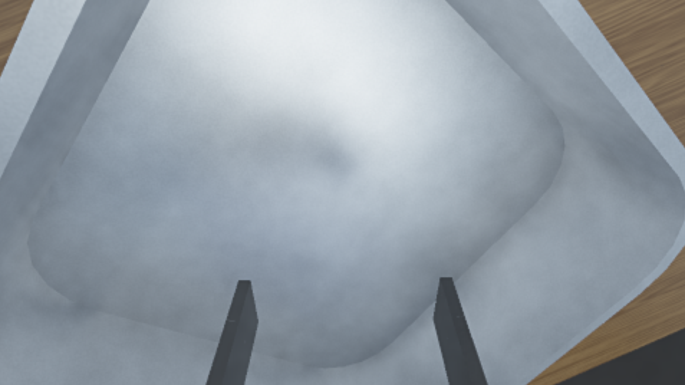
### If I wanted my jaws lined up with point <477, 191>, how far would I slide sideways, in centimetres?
Right 7 centimetres.

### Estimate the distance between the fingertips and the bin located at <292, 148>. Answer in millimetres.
70 millimetres.

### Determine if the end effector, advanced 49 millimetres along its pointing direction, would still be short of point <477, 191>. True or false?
True.

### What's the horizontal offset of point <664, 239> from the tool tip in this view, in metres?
Right 0.13 metres.

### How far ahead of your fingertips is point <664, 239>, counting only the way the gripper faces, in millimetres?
26 millimetres.

